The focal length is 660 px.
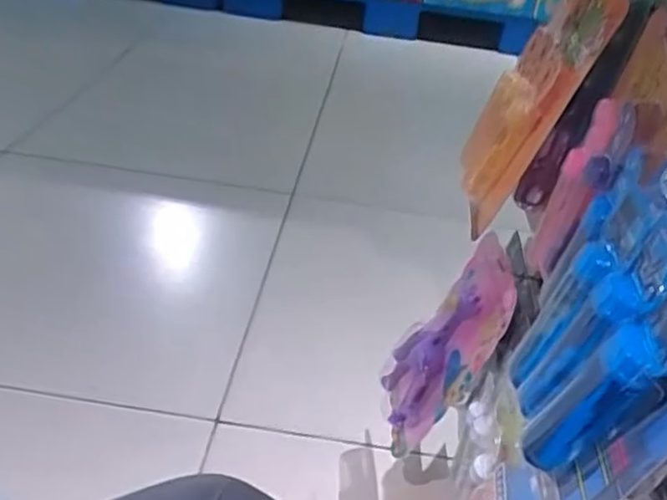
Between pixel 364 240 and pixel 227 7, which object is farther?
pixel 227 7

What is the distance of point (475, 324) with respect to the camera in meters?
0.684

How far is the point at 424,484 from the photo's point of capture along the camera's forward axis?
794mm

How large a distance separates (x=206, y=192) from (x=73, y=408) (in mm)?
629

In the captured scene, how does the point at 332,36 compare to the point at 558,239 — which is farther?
the point at 332,36

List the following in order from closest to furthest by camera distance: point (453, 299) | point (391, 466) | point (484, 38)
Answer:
point (453, 299) < point (391, 466) < point (484, 38)

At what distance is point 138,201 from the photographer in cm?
138.0

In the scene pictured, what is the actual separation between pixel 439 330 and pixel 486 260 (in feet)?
0.295

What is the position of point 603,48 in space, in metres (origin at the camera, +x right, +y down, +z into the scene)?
(0.191, -0.142, 0.470)

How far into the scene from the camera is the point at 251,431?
2.793 feet

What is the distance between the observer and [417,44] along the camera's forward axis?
7.598 feet

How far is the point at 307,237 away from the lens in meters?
1.364

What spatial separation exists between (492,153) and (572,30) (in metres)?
0.113

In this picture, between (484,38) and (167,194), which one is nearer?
(167,194)

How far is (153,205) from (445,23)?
1.336 m

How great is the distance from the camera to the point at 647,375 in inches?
11.05

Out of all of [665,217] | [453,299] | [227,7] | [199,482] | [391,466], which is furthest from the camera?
[227,7]

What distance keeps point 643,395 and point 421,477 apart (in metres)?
0.557

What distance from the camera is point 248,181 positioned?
1347 mm

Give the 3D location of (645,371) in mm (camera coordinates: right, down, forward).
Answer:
(132, 51, 280)

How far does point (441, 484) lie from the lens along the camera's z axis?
2.605 ft

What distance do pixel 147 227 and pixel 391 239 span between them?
1.662 ft

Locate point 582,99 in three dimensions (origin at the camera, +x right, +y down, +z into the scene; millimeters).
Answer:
(190, -115, 506)
